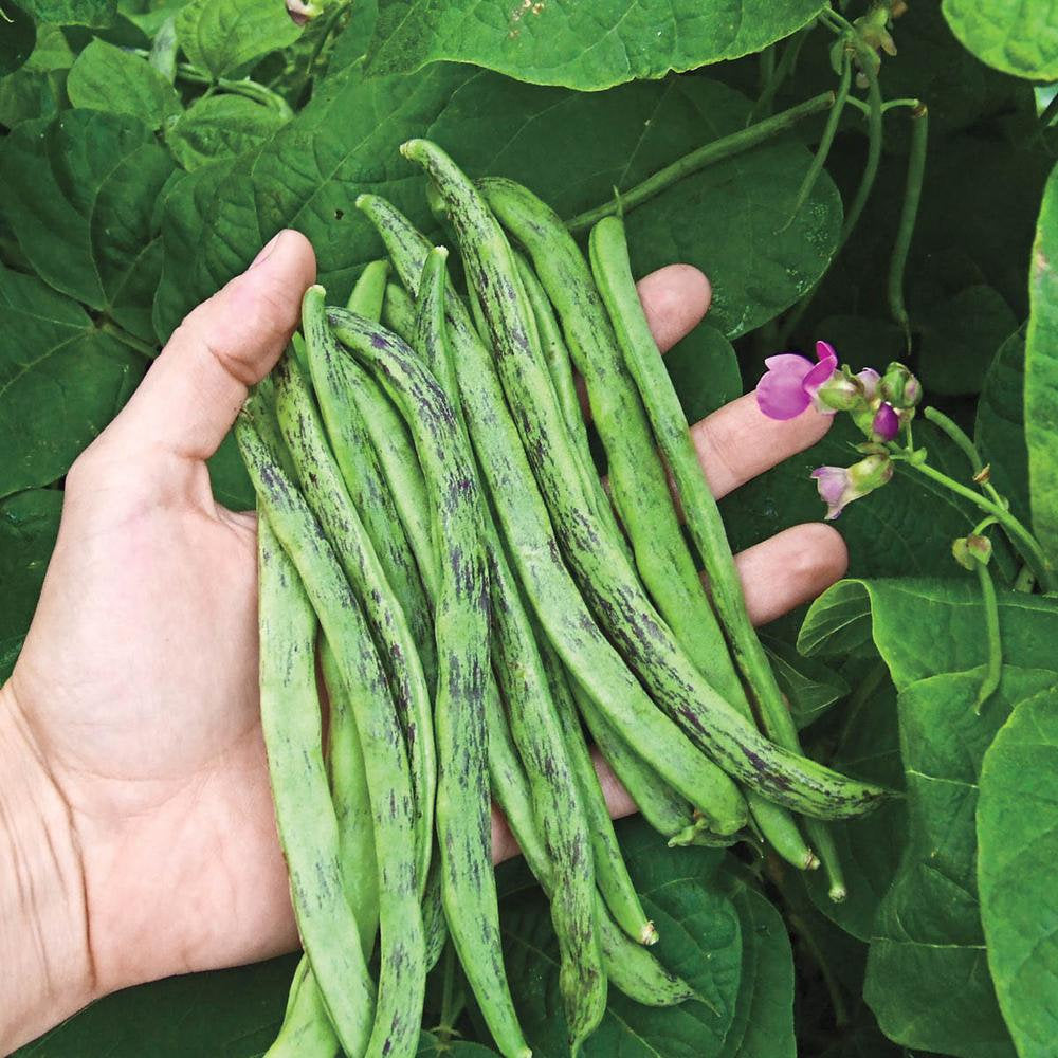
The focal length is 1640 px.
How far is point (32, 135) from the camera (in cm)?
44.1
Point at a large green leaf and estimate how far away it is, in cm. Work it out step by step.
Pixel: (525, 153)
Endpoints: (176, 190), (832, 185)
Span in pixels = √((832 - 176)² + (190 - 185)²) = 656 px
Physical span ≈ 17.1 cm
Depth = focal length · physical span / span in pixels = 1640 · 17.1 / 656 = 42.8 cm
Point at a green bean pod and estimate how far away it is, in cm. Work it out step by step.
Pixel: (530, 730)
Endpoints: (429, 254), (594, 1028)
Span in pixels = √((594 - 429)² + (1028 - 254)²) = 791 px
Physical span ≈ 18.4 cm
Depth = focal length · physical span / span in pixels = 1640 · 18.4 / 791 = 38.1 cm
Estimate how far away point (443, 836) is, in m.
0.369
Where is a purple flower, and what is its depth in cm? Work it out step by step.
Pixel: (851, 482)
Endpoints: (819, 497), (891, 462)
Span in pixels = √((891 - 819)² + (497 - 462)²) = 80 px
Physical span ≈ 1.8 cm
Depth = focal length · physical span / span in pixels = 1640 · 1.8 / 80 = 36.9 cm
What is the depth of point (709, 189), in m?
0.431
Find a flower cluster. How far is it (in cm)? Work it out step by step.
Pixel: (850, 397)
Endpoints: (788, 352), (892, 475)
Span in pixels = √((892 - 788)² + (475 - 352)²) = 161 px
Physical span ≈ 3.5 cm
Depth = focal length · physical span / span in pixels = 1640 · 3.5 / 161 = 35.7 cm
